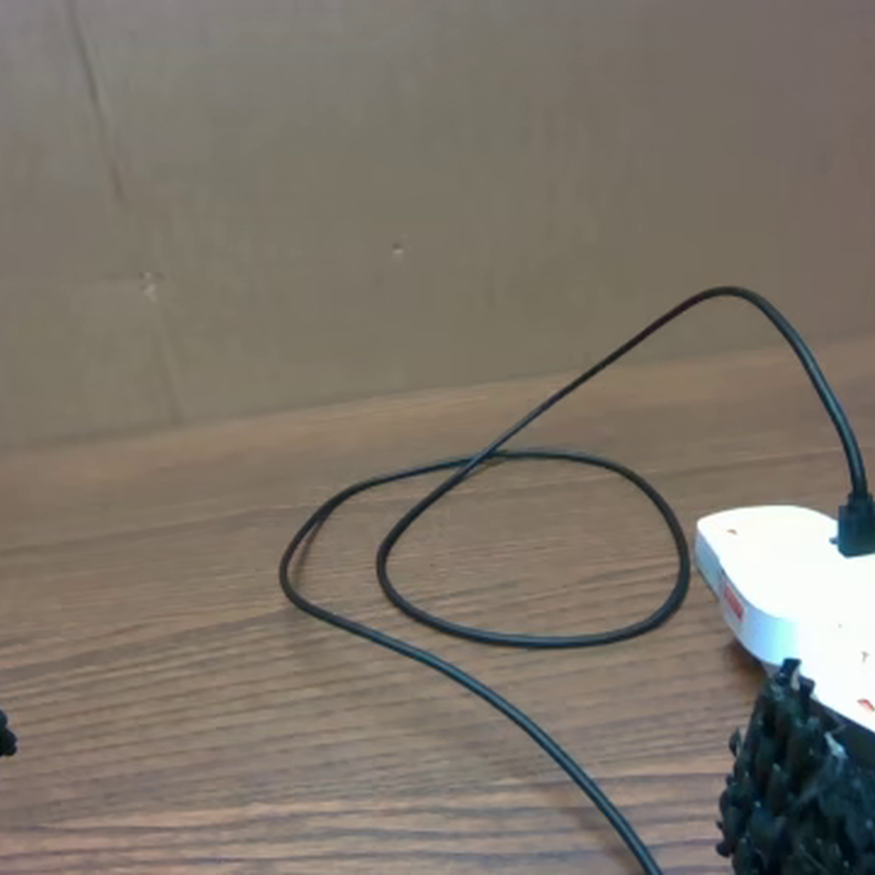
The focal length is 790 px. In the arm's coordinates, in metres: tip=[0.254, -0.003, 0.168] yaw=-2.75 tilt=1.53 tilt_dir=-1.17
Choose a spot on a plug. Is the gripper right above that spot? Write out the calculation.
Plug: pixel (861, 518)
Going straight down, the gripper lands: below the image
Gap right in the image ≈ 0.165 m
Gap up in the image ≈ 0.172 m
Image right, in the arm's axes = (cos(yaw), sin(yaw)) = (cos(-2.75), sin(-2.75)) = (-0.924, -0.382)
Image up, in the arm's axes = (-sin(yaw), cos(yaw)) = (0.382, -0.924)
Move = gap right * image right + gap up * image up = 0.165 * (-0.924, -0.382) + 0.172 * (0.382, -0.924) = (-0.087, -0.222) m
Target = tip + move = (0.254, -0.003) + (-0.087, -0.222) = (0.167, -0.225) m
Length of the move = sqrt((-0.087)^2 + (-0.222)^2) = 0.238 m
Lined up (within 0.02 m)? 0.238 >= 0.02, so no
